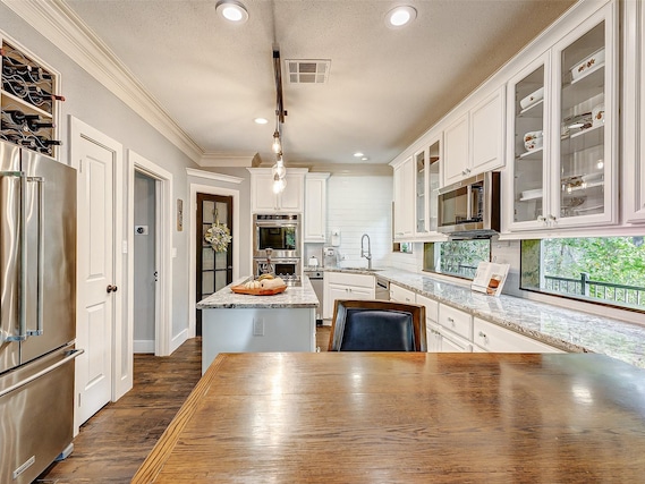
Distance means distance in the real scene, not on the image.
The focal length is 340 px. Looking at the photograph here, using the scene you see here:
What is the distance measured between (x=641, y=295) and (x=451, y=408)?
1.63 metres

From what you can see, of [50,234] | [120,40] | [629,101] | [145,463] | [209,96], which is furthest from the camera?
[209,96]

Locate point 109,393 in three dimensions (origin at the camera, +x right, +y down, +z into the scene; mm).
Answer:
(-1683, 1201, 2675)

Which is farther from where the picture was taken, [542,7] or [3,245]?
[542,7]

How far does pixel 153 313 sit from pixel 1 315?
102 inches

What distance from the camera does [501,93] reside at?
7.73 feet

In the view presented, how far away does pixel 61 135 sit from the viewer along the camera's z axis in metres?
2.06

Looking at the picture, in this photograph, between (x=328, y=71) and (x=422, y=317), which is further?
(x=328, y=71)

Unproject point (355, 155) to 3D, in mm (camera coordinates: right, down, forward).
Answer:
(490, -1278, 5005)

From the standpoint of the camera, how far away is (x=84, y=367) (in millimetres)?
2325

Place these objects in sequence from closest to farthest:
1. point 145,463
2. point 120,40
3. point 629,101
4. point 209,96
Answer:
1. point 145,463
2. point 629,101
3. point 120,40
4. point 209,96

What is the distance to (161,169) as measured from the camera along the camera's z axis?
3.56 meters

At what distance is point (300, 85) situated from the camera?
2767 mm

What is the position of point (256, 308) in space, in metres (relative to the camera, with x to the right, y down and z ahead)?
(-0.43, 0.44, 2.22)

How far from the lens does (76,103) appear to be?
2193mm

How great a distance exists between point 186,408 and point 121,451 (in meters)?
1.88

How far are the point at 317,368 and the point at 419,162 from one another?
133 inches

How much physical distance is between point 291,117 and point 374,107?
0.85 m

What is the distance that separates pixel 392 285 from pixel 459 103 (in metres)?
2.00

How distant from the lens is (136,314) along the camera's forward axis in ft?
12.8

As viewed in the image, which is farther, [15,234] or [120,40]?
[120,40]

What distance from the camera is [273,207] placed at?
16.5 feet

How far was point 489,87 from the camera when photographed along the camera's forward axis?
98.2 inches
